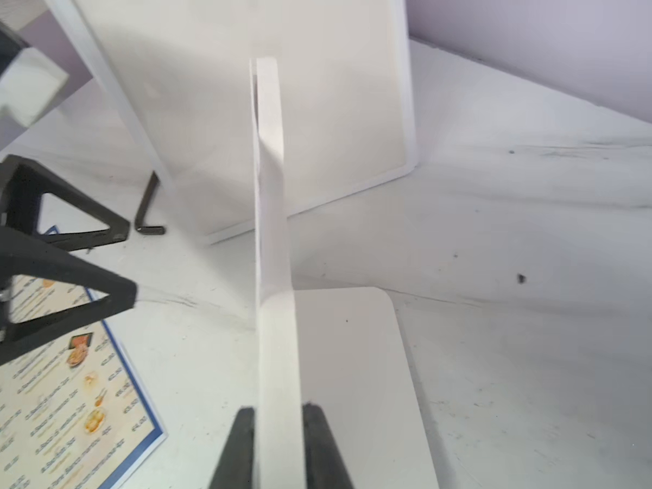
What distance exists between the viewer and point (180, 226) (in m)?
0.38

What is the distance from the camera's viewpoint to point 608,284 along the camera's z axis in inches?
11.88

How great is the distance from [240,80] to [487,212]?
23.4 centimetres

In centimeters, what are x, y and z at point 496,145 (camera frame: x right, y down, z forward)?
(15.8, -8.9, 36.9)

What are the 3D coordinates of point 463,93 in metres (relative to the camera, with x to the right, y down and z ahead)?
(0.142, -0.152, 0.404)

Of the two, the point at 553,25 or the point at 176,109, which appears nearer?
the point at 176,109

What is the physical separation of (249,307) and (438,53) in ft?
1.14

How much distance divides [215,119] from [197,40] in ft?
0.19

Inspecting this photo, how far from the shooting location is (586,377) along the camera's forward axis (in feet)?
0.91

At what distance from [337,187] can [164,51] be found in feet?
0.61

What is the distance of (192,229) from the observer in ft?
1.24

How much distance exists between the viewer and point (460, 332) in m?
0.30

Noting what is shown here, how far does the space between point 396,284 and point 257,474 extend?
0.851 ft

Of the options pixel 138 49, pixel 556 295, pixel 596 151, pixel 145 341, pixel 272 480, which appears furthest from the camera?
pixel 596 151

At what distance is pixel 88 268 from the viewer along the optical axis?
173mm

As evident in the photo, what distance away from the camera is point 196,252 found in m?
0.36

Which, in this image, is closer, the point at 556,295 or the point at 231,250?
the point at 556,295

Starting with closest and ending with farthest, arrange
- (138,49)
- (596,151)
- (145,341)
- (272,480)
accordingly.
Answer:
(272,480)
(138,49)
(145,341)
(596,151)

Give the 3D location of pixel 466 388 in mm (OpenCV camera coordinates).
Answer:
(96, 94, 282)

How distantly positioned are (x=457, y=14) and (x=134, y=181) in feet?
1.39

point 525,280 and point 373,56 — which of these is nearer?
point 373,56

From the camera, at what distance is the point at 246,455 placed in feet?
0.25

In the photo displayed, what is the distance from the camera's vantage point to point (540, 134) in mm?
367
